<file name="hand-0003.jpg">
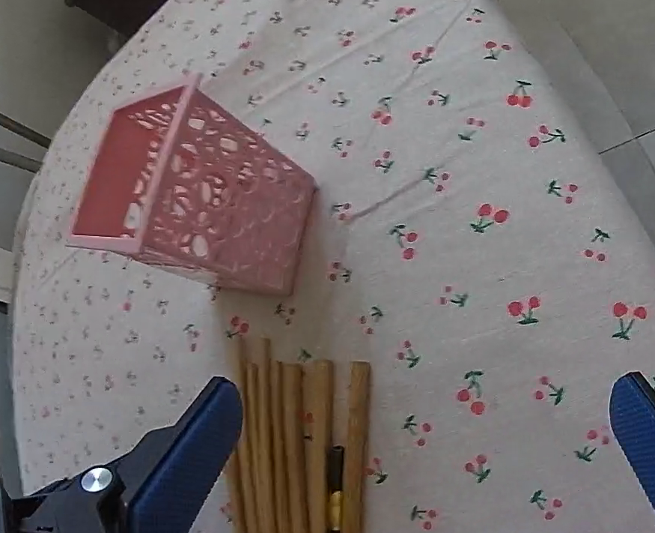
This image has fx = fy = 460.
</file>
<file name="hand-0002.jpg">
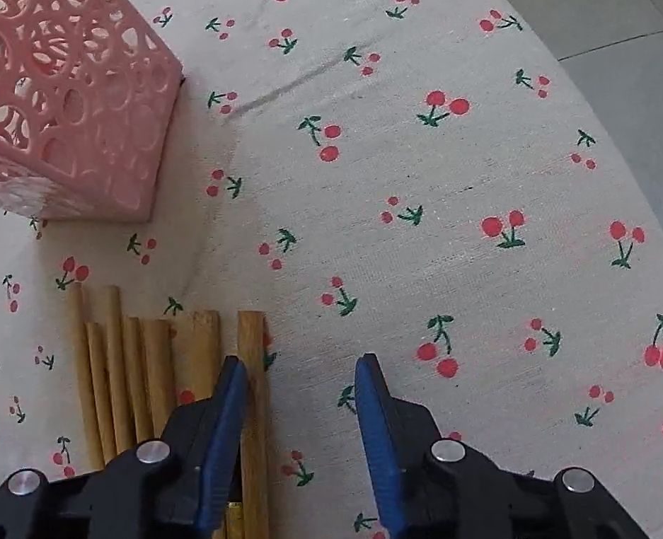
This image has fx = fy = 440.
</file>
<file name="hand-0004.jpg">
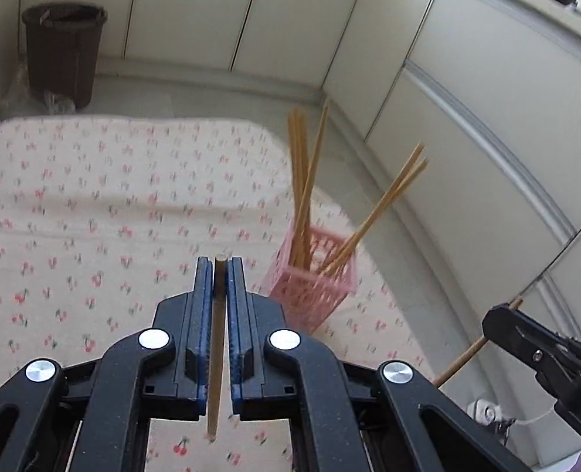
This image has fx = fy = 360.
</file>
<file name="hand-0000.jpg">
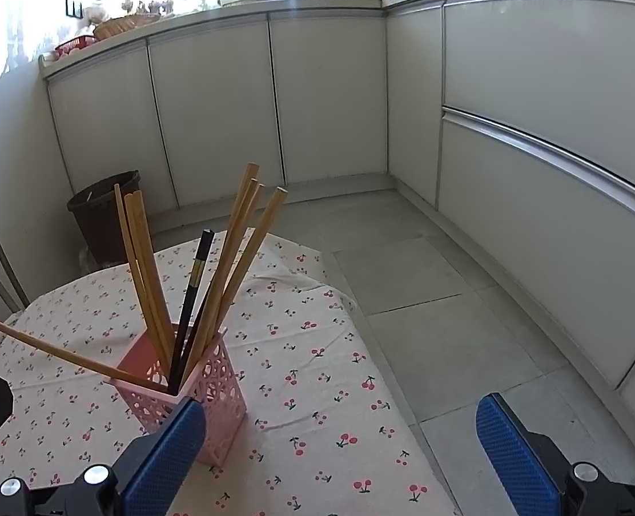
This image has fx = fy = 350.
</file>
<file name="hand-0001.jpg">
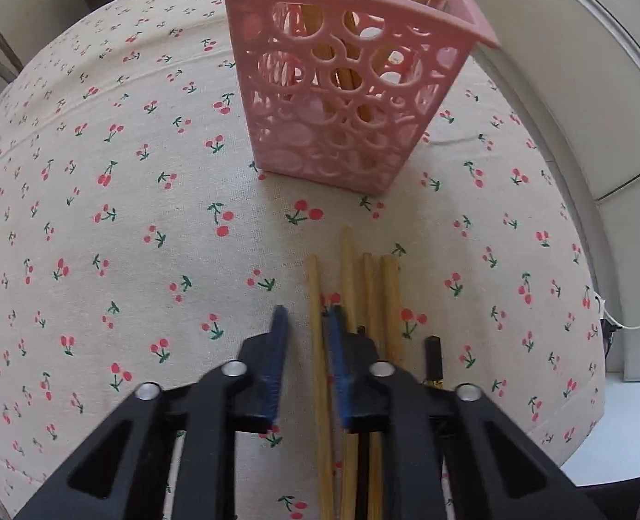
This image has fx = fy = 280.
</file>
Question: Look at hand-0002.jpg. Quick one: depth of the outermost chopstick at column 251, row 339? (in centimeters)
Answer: ~13.3 cm

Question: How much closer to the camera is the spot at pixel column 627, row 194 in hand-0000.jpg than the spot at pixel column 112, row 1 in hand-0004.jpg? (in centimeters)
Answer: 49.8 cm

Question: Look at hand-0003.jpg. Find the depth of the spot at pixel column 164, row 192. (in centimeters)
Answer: ~17.0 cm

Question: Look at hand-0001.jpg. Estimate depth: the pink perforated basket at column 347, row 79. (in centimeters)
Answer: ~7.6 cm

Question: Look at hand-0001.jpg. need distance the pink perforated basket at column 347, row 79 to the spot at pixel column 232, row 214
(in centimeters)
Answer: ~8.6 cm

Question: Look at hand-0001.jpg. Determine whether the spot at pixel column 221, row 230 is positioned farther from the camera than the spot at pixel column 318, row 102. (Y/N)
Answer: Y

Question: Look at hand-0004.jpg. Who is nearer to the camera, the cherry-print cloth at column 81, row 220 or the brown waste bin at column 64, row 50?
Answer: the cherry-print cloth

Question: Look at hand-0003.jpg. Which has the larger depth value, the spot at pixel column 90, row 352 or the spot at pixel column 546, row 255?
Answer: the spot at pixel column 90, row 352

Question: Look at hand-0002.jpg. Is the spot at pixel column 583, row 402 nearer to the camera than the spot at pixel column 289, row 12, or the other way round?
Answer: the spot at pixel column 583, row 402

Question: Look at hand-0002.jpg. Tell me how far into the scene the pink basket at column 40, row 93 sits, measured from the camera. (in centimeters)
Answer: ~8.5 cm

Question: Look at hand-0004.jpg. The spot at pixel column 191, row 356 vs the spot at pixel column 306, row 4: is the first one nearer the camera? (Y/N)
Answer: Y

